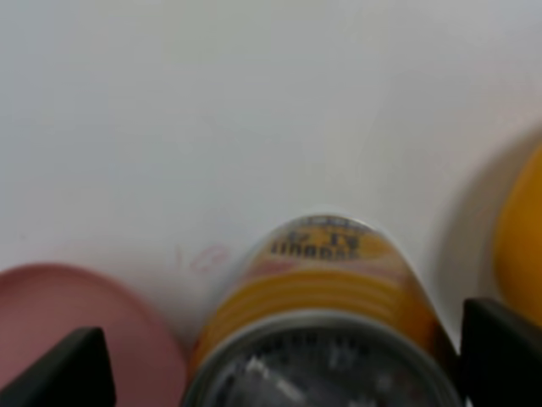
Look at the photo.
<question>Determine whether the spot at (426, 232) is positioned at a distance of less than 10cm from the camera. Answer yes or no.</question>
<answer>No.</answer>
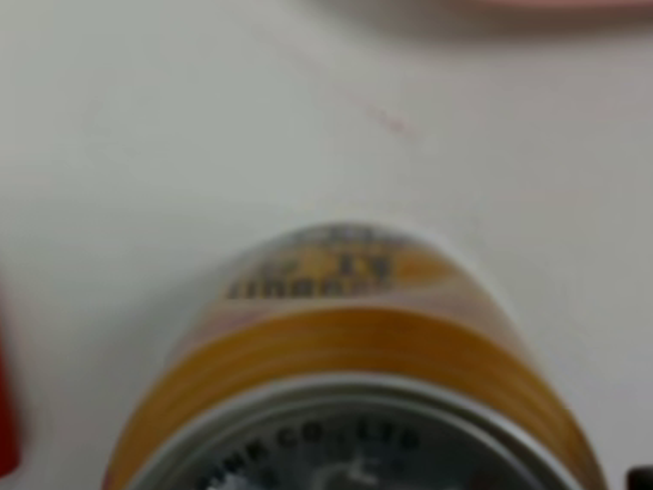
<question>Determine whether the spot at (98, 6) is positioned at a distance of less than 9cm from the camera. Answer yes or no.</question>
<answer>No.</answer>
